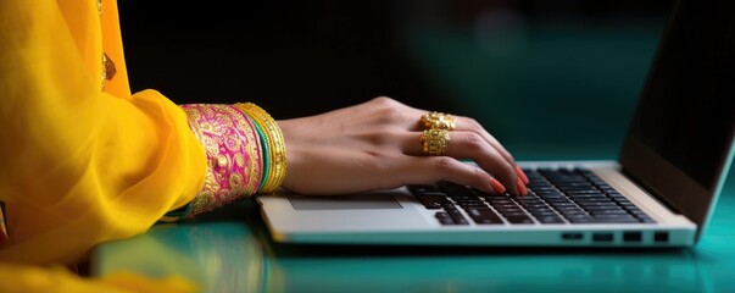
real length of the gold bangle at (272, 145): 6 centimetres.
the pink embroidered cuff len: 7 centimetres.
